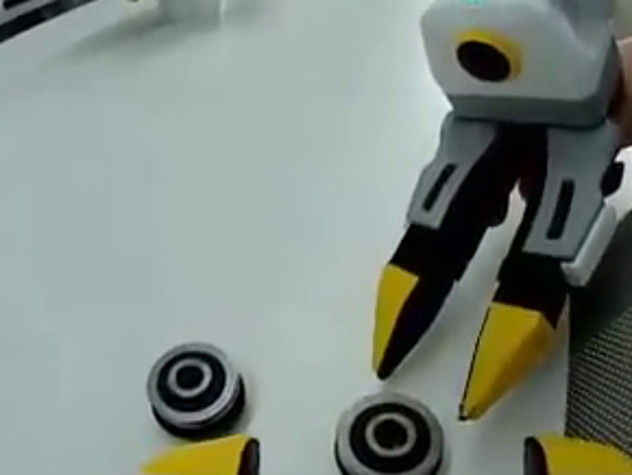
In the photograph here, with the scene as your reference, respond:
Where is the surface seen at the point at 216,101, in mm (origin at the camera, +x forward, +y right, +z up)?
(456, -106, 138)

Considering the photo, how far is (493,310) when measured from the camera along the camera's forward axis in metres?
0.17

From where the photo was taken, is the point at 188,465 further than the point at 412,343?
No

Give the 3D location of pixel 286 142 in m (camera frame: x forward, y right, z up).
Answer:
(0.379, -0.026, 0.078)

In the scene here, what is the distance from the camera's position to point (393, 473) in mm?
155

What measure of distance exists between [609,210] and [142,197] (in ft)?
0.99

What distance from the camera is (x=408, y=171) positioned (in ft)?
1.11

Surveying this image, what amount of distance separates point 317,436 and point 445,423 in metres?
0.06

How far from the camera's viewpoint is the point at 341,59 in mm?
533

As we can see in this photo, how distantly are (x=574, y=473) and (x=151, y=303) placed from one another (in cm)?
22.6

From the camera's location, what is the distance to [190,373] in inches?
7.52

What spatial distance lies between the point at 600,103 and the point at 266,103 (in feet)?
1.11

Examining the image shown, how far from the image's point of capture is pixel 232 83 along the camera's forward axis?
1.600ft

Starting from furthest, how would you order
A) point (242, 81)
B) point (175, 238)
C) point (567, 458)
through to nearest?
point (242, 81) → point (175, 238) → point (567, 458)

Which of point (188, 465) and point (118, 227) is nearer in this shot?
point (188, 465)

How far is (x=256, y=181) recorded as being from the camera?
0.34 meters

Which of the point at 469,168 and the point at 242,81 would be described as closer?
the point at 469,168

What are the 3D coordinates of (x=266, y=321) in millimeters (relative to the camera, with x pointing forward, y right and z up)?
(237, -26, -43)

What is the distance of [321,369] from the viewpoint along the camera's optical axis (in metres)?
0.21

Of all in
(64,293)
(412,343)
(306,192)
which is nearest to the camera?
(412,343)

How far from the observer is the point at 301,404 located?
7.83 inches

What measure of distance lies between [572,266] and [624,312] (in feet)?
0.33

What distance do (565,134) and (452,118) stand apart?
6.3 centimetres
